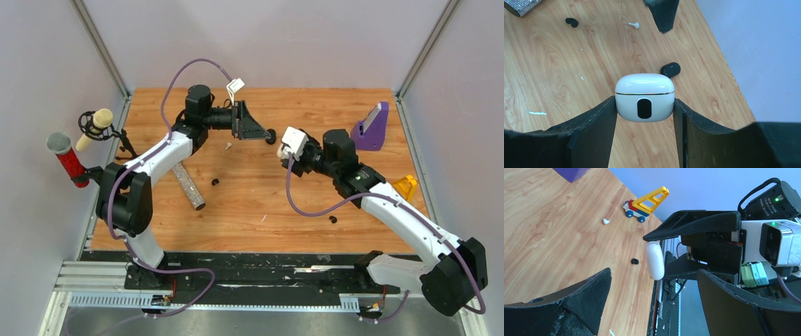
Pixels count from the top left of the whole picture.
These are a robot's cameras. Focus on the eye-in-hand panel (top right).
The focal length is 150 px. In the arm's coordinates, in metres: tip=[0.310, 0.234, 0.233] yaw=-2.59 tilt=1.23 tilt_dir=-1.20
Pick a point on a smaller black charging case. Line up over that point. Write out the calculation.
Smaller black charging case: pixel (670, 69)
Spot straight below the gripper: (645, 101)
Error right in the picture ≈ 0.158 m
Error up in the picture ≈ 0.135 m
Picture right, in the arm's axes = (cos(yaw), sin(yaw)) = (cos(-2.59), sin(-2.59)) = (-0.852, -0.524)
Picture up, in the arm's axes = (-sin(yaw), cos(yaw)) = (0.524, -0.852)
Move = error right × picture right + error up × picture up = 0.158 × (-0.852, -0.524) + 0.135 × (0.524, -0.852) = (-0.064, -0.198) m
Goal = tip + move = (0.310, 0.234) + (-0.064, -0.198) = (0.246, 0.036) m
Length of the move = √((-0.064)² + (-0.198)²) = 0.208 m
Lined up before the move (within 0.02 m)? 0.208 ≥ 0.02, so no
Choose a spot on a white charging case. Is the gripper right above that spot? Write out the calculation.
White charging case: pixel (645, 85)
Spot straight below the gripper: (645, 101)
Error right in the picture ≈ -0.011 m
Error up in the picture ≈ 0.008 m
Picture right, in the arm's axes = (cos(yaw), sin(yaw)) = (cos(-2.59), sin(-2.59)) = (-0.852, -0.524)
Picture up, in the arm's axes = (-sin(yaw), cos(yaw)) = (0.524, -0.852)
Move = error right × picture right + error up × picture up = -0.011 × (-0.852, -0.524) + 0.008 × (0.524, -0.852) = (0.014, -0.001) m
Goal = tip + move = (0.310, 0.234) + (0.014, -0.001) = (0.324, 0.233) m
Length of the move = √(0.014² + (-0.001)²) = 0.014 m
Lined up (within 0.02 m)? 0.014 < 0.02, so yes
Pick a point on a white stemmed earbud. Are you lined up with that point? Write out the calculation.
White stemmed earbud: pixel (634, 25)
Spot straight below the gripper: (645, 101)
Error right in the picture ≈ 0.052 m (as if seen from straight overhead; perspective puts the point's pixel left of the landing spot)
Error up in the picture ≈ 0.254 m
Picture right, in the arm's axes = (cos(yaw), sin(yaw)) = (cos(-2.59), sin(-2.59)) = (-0.852, -0.524)
Picture up, in the arm's axes = (-sin(yaw), cos(yaw)) = (0.524, -0.852)
Move = error right × picture right + error up × picture up = 0.052 × (-0.852, -0.524) + 0.254 × (0.524, -0.852) = (0.089, -0.244) m
Goal = tip + move = (0.310, 0.234) + (0.089, -0.244) = (0.399, -0.010) m
Length of the move = √(0.089² + (-0.244)²) = 0.260 m
Lined up (within 0.02 m)? 0.260 ≥ 0.02, so no
